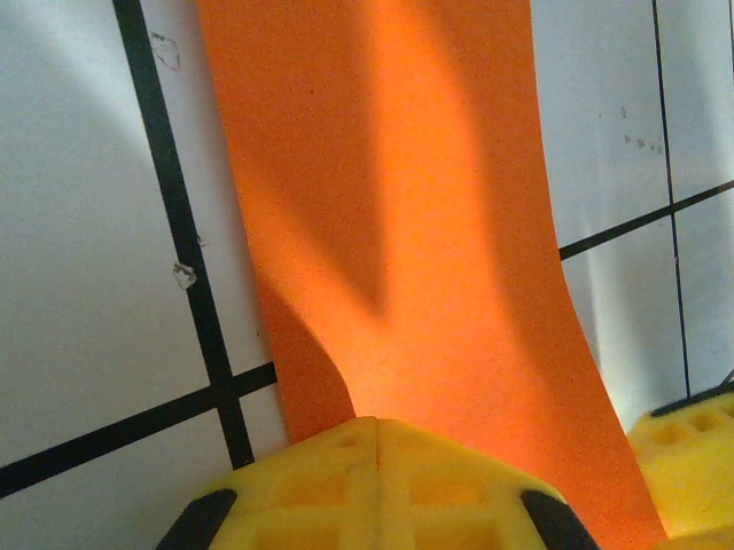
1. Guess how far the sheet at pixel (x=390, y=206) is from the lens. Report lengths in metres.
0.10 m.
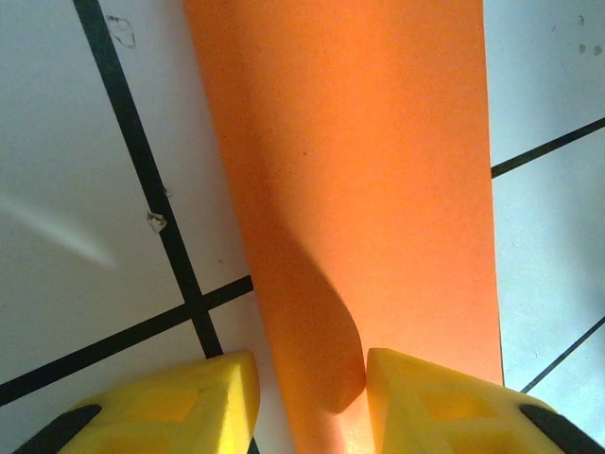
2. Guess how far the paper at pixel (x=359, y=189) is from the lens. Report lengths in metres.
0.09 m.
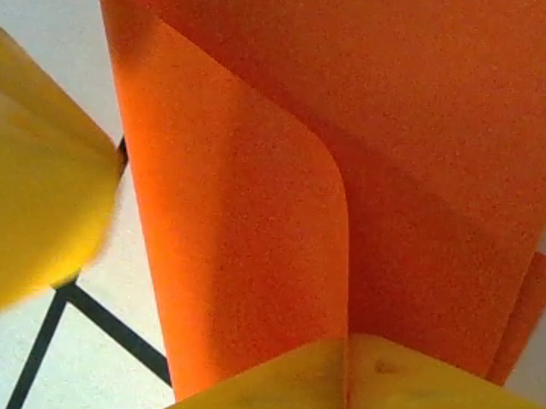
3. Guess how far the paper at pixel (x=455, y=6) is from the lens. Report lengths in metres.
0.09 m.
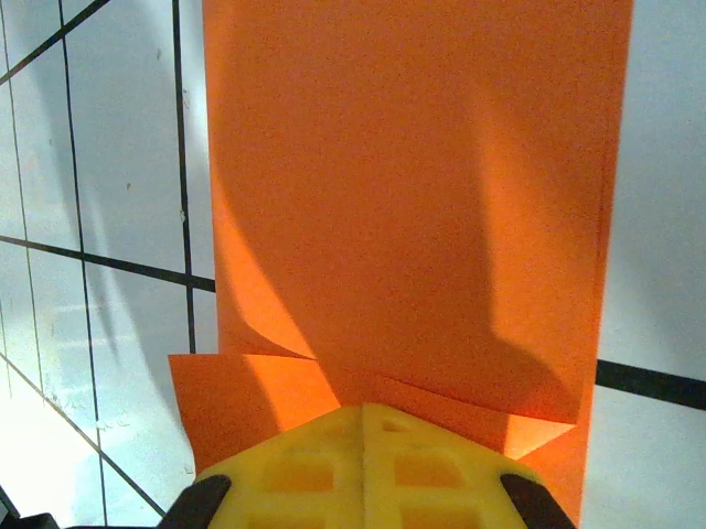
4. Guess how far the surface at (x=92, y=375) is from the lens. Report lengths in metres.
0.22 m.
